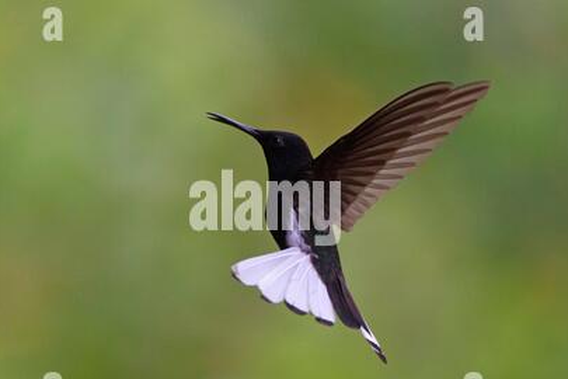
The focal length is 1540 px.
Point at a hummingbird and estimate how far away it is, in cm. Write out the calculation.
Location: (359, 191)
Endpoints: (267, 298), (441, 82)
Span in the image = √((441 - 267)² + (298 - 82)²) = 277 px
Physical span ≈ 10.7 cm
Distance = focal length · physical span / span in the image = 1540 · 10.7 / 277 = 59.5 cm
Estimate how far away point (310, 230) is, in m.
0.636
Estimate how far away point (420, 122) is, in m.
0.563
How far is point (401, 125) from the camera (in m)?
0.567
